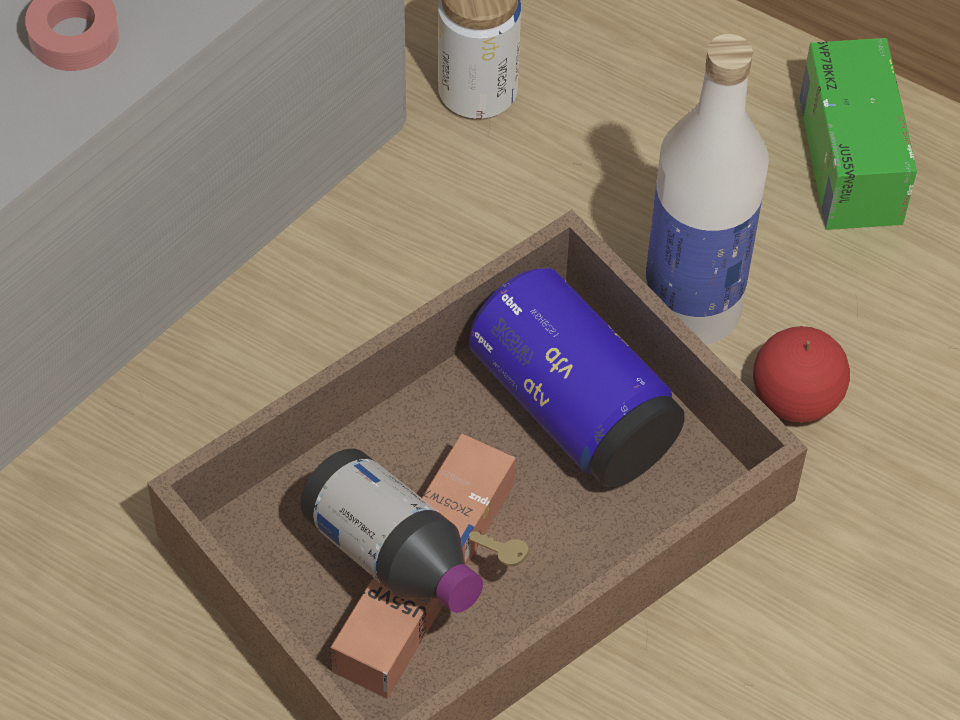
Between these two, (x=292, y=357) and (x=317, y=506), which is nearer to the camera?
(x=317, y=506)

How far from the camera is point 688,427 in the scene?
190.2cm

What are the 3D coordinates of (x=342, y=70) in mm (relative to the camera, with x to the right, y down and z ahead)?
(-102, -214, 1915)

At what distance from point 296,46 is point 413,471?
317 mm

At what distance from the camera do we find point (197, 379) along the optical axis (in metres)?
1.922

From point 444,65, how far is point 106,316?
34.8cm

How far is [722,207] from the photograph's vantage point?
179.5 cm

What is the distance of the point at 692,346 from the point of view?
185.5 centimetres

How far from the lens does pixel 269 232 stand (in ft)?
6.497

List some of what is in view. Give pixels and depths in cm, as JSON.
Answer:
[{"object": "box", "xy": [406, 622], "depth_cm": 176.9}]

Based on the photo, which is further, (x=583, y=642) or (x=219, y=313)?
(x=219, y=313)

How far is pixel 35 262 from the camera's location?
1.742m

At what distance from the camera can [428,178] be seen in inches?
79.71

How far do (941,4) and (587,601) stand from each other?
67.0cm

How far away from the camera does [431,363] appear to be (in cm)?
191.9

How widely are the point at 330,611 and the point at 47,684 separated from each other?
202 millimetres

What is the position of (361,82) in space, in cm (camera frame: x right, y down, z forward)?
(-8.9, -20.9, 194.9)
